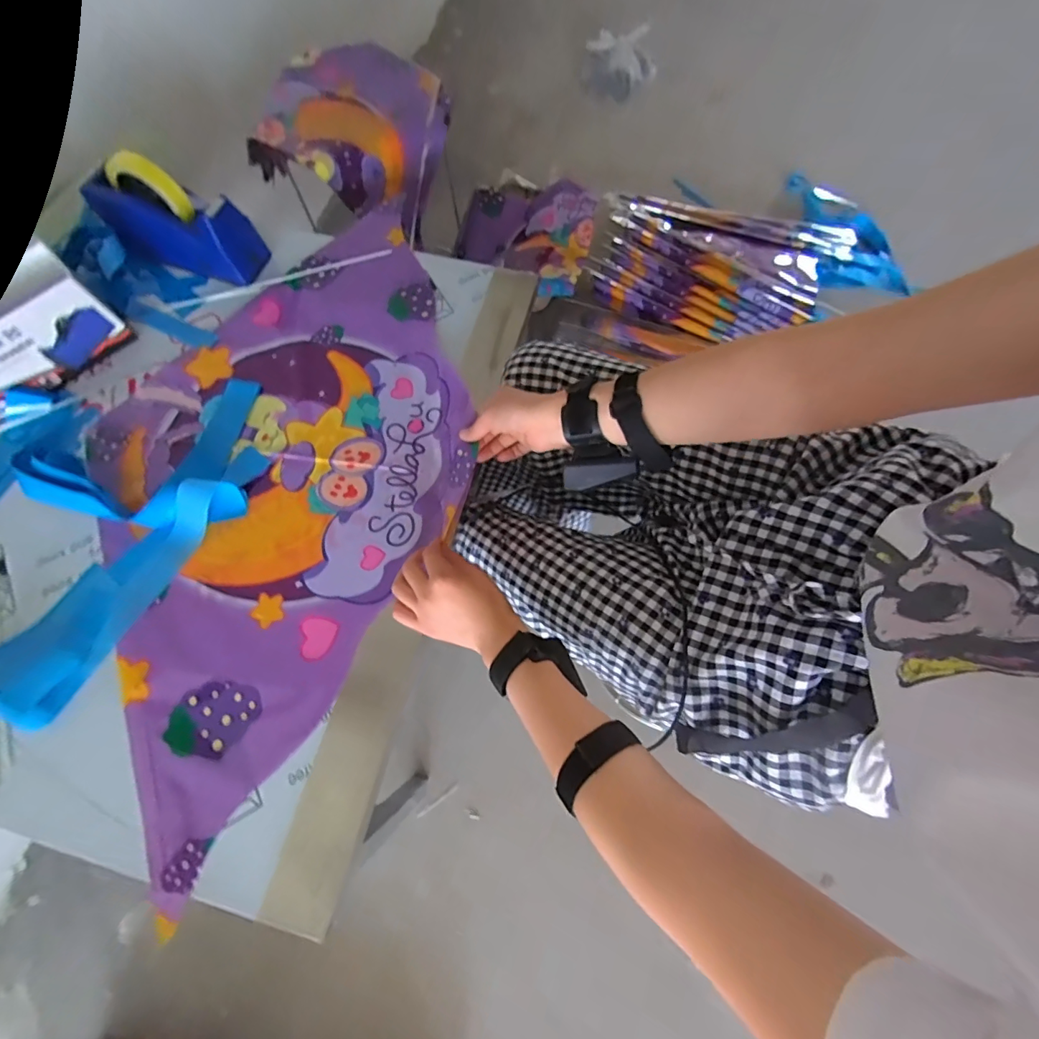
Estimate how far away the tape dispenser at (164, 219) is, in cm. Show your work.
Edges: (86, 180), (262, 269)
Physical size ≈ 26.9 cm
Size in the image = √((262 − 86)² + (269 − 180)²) = 197 px
Focal length ≈ 470 px
Depth = focal length × physical size / size in the image = 470 × 26.9 / 197 = 64.2 cm
